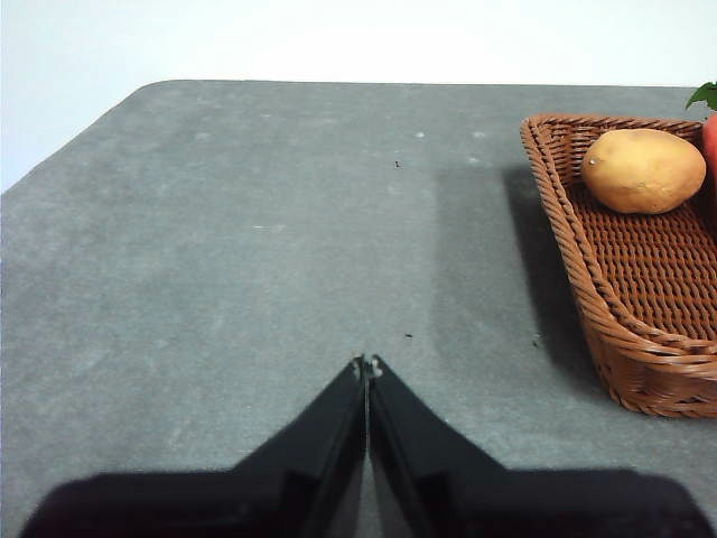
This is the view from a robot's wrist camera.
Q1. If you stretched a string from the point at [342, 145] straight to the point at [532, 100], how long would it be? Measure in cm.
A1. 28.3

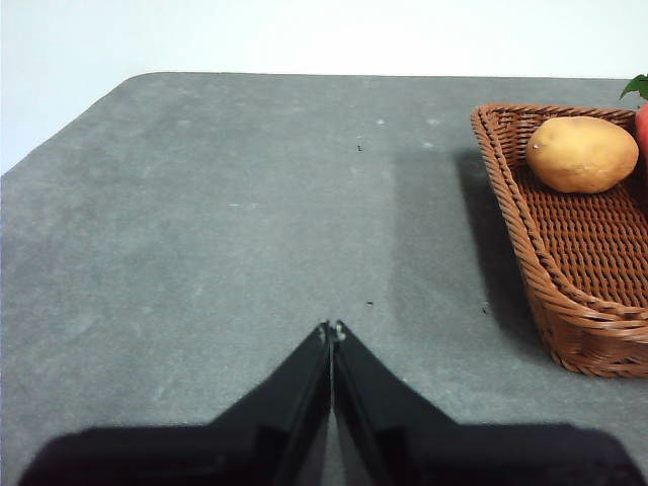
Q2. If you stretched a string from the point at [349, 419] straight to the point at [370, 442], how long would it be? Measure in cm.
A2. 1.9

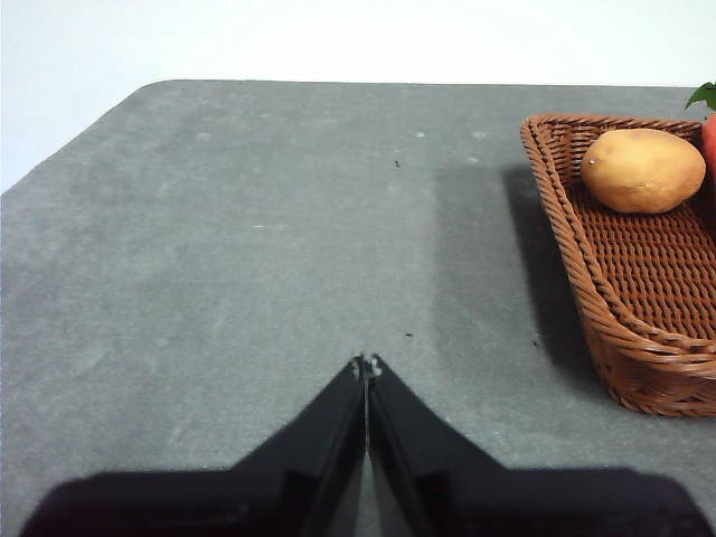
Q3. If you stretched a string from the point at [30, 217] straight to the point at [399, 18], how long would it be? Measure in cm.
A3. 49.7

